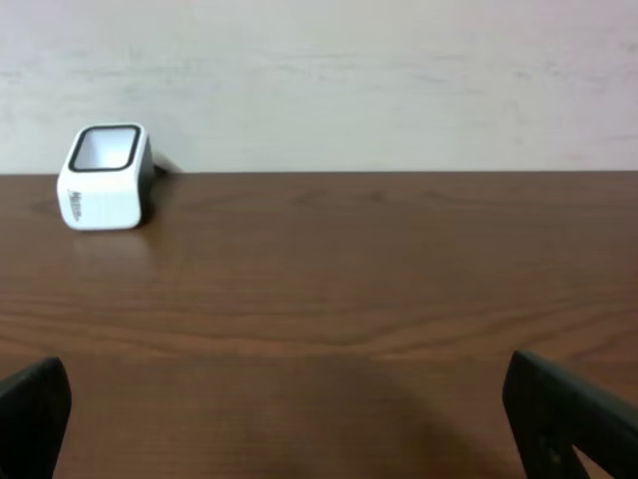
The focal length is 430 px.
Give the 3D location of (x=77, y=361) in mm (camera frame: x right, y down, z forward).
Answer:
(-181, 91, 307)

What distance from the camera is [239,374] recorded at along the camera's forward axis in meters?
0.30

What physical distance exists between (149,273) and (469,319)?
289 mm

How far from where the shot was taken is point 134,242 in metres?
0.45

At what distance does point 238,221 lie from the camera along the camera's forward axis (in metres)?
0.49

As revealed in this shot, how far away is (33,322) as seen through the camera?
1.117 feet

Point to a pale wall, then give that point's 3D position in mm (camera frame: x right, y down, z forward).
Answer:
(392, 80), at (90, -197, 543)

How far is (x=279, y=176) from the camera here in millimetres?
603

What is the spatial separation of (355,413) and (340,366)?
0.129 feet

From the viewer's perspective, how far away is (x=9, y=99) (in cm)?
53.3

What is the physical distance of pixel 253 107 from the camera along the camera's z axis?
55.3 centimetres

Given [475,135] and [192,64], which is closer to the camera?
[192,64]

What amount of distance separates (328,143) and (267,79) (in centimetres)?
11.5

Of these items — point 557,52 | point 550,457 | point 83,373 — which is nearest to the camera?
point 550,457

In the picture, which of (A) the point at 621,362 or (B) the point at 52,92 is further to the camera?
(B) the point at 52,92

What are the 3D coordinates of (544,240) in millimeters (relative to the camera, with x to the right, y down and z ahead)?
(234, 1, 471)

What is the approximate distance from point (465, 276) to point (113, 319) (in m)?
0.32

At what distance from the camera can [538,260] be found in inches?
17.26
